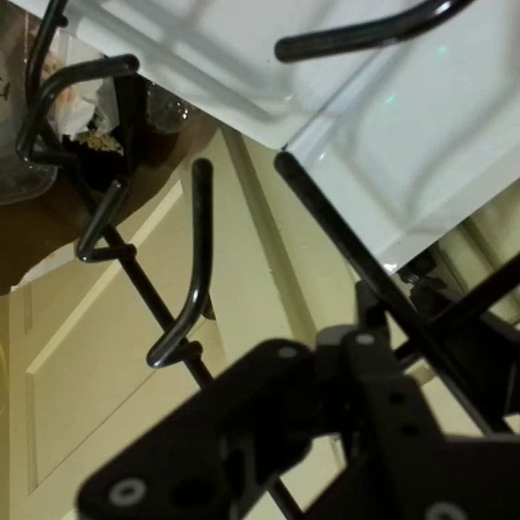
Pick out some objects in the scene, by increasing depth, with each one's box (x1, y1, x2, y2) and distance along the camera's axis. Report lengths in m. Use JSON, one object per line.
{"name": "crumpled white tissue", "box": [50, 31, 119, 136], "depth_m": 0.487}
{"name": "clear plastic container", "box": [146, 82, 200, 134], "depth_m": 0.497}
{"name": "cream cabinet door", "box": [9, 129, 340, 520], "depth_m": 0.977}

